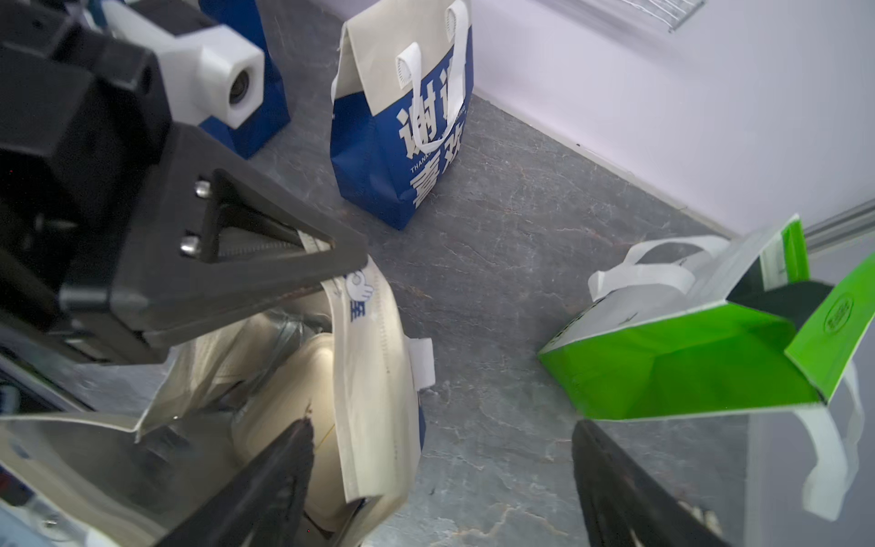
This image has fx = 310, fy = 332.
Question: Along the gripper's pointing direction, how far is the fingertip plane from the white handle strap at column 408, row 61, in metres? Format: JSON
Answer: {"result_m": 0.279}

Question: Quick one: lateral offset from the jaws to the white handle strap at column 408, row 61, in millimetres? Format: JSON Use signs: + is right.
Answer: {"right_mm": -33}

